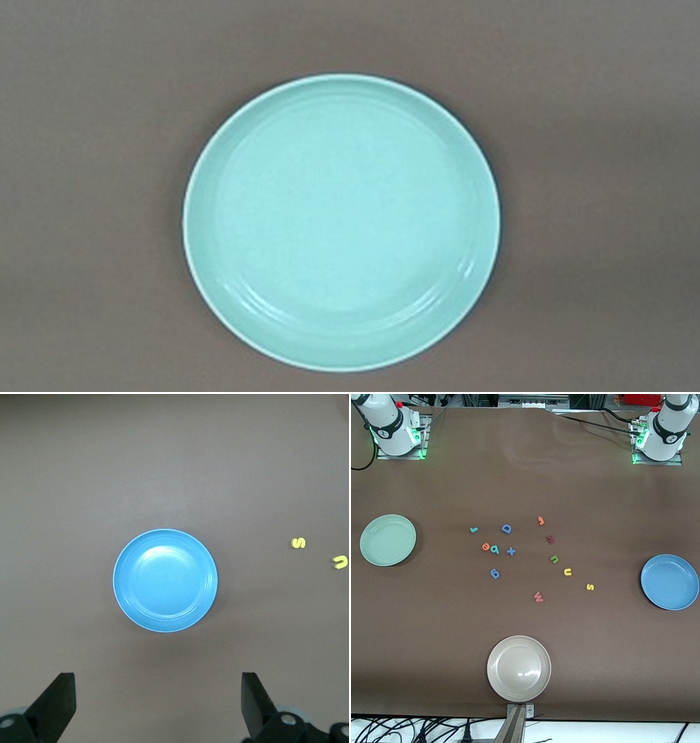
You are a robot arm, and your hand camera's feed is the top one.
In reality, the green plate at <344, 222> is 19.9 cm wide.
